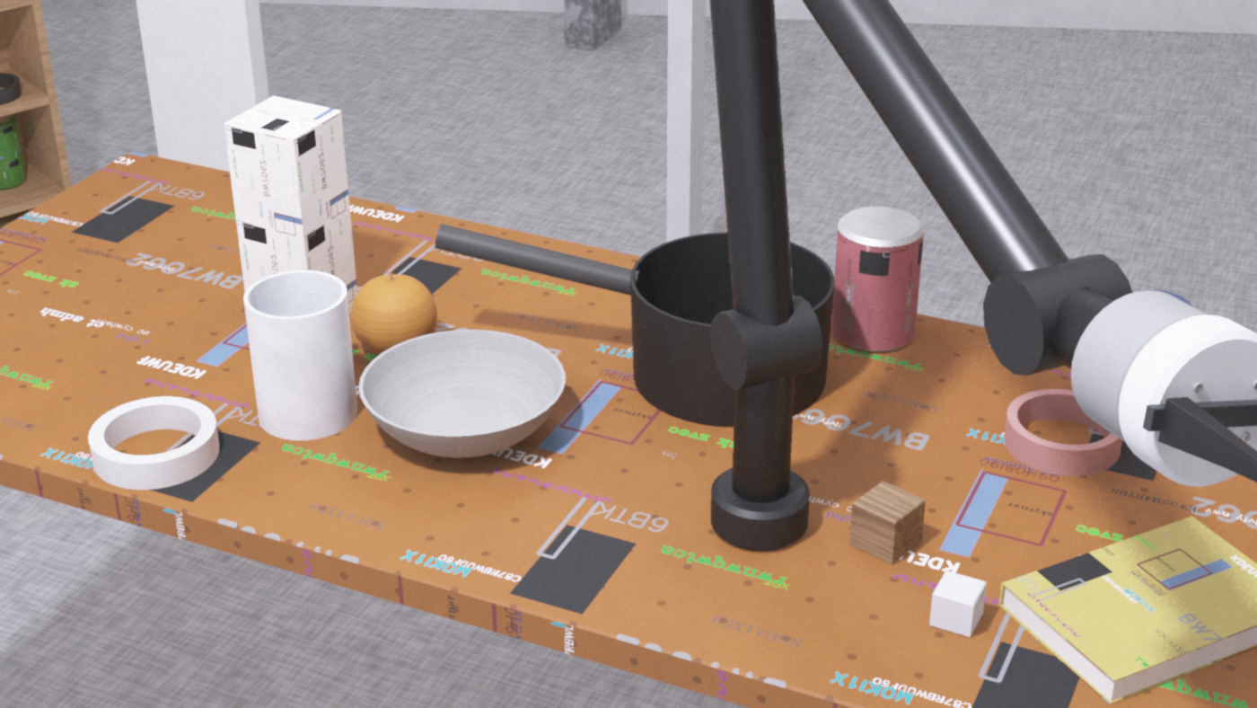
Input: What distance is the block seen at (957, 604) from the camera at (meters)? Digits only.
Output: 1.26
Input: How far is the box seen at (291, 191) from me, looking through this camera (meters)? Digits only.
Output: 1.56
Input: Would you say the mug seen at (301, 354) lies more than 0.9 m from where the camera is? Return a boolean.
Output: True
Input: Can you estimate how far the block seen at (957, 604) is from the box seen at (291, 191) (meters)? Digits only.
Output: 0.67
